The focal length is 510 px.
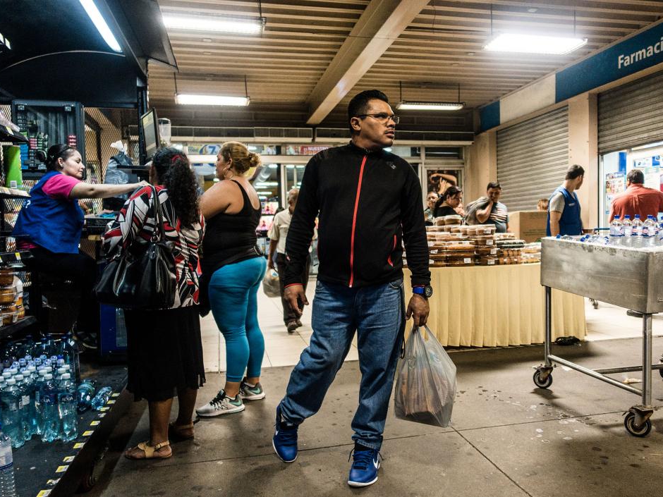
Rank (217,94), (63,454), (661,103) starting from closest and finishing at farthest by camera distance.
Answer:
1. (63,454)
2. (661,103)
3. (217,94)

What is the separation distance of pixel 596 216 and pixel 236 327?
7923 mm

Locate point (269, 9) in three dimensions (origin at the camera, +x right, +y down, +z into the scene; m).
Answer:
(-0.83, -3.18, 6.74)

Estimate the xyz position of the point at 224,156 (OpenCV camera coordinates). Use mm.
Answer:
(-640, -549, 3043)

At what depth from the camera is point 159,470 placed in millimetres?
2435

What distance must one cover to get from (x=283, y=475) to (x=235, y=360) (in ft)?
2.88

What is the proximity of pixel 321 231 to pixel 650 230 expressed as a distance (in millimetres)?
2399

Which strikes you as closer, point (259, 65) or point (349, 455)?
point (349, 455)

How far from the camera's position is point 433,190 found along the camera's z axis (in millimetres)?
12683

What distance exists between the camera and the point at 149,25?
4.35m

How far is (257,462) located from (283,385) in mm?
1197

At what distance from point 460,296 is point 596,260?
5.05ft

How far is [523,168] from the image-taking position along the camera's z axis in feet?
36.1

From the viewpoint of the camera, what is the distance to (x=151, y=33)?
4.54m

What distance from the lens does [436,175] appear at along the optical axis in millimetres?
12736

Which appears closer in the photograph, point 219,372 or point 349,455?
point 349,455

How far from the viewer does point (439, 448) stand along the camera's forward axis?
102 inches

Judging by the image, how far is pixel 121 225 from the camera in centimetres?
236

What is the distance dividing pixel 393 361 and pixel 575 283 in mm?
1608

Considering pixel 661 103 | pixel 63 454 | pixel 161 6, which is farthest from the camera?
pixel 661 103

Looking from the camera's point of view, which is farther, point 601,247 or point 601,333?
point 601,333

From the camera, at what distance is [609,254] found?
2.90m

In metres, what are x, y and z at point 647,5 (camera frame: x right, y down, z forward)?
(4.25, -3.27, 6.74)
